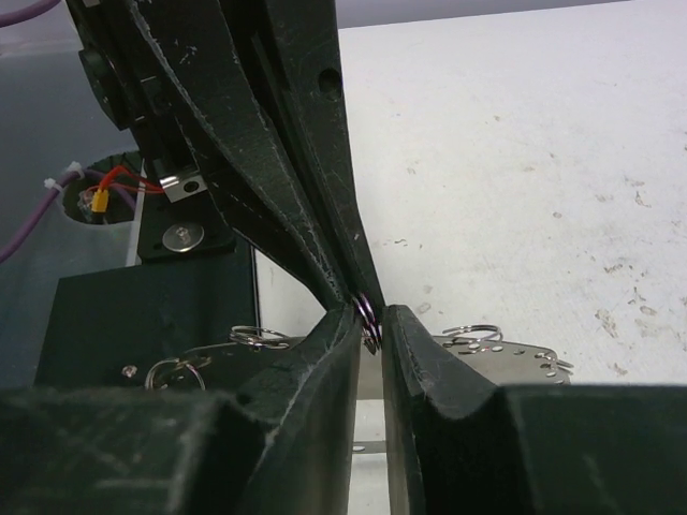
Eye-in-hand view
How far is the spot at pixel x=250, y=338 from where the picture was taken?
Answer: 30.7 cm
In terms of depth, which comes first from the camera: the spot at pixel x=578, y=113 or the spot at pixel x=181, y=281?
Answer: The spot at pixel x=181, y=281
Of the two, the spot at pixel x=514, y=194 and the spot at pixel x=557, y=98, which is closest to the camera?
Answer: The spot at pixel x=514, y=194
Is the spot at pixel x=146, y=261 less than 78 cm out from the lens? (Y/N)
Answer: Y
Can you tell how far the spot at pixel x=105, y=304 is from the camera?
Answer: 33.0 cm
